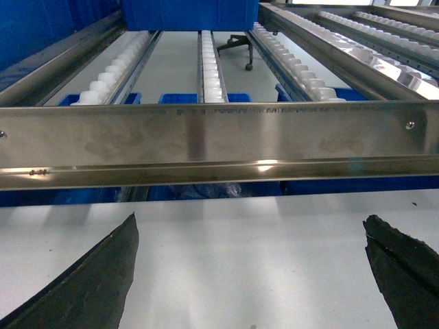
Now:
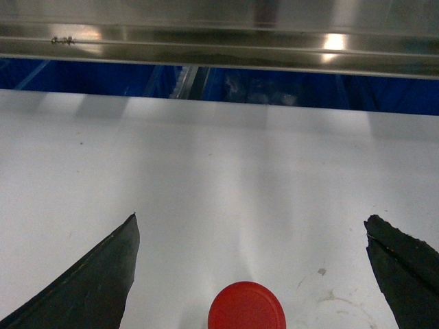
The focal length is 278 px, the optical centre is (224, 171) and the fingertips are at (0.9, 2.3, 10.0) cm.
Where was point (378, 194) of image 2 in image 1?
[288, 259]
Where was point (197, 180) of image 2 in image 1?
[153, 268]
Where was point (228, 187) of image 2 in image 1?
[177, 270]
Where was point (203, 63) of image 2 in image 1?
[149, 182]
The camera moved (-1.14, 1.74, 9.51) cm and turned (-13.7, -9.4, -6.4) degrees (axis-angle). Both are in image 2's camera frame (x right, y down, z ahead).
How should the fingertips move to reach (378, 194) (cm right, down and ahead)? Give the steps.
Same point in image 1: (288, 259)
Lens distortion: small
Without the rotation = (288, 259) rotated by (13.7, 9.4, 6.4) degrees = (327, 201)
Disparity in x = 327 - 378 = -51 px
Pixels from centre = 327 - 224 = 103 px
Depth = (focal length * move right - pixels from centre * move ahead) / disparity = (278 * (-1.14) - 103 * 9.51) / (-51) = (-316.92 - 979.53) / (-51) = -1296.45 / (-51) = 25.4 cm
Right of the camera = (x - centre x) * depth / focal length = (378 - 224) * 25.4 / 278 = 14.1 cm
Down from the camera = (y - centre y) * depth / focal length = (194 - 171) * 25.4 / 278 = 2.1 cm
From the fingertips = (right, down, depth) - fingertips = (14.1, 2.1, 25.4) - (0.9, 2.3, 10.0) = (13.2, -0.2, 15.4) cm
Would the fingertips close on that exact spot? no
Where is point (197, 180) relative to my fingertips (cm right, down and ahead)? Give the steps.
Same point in image 1: (153, 268)
Lens distortion: small
Without the rotation = (153, 268) rotated by (13.7, 9.4, 6.4) degrees = (196, 191)
Disparity in y = 191 - 180 = 11 px
Pixels from centre = 191 - 171 = 20 px
Depth = (focal length * move down - pixels from centre * move ahead) / disparity = (278 * 1.74 - 20 * 9.51) / 11 = (483.72 - 190.2) / 11 = 293.52 / 11 = 26.7 cm
Right of the camera = (x - centre x) * depth / focal length = (197 - 224) * 26.7 / 278 = -2.6 cm
Down from the camera = (y - centre y) * depth / focal length = (180 - 171) * 26.7 / 278 = 0.9 cm
From the fingertips = (right, down, depth) - fingertips = (-2.6, 0.9, 26.7) - (0.9, 2.3, 10.0) = (-3.5, -1.4, 16.7) cm
Would the fingertips close on that exact spot? no
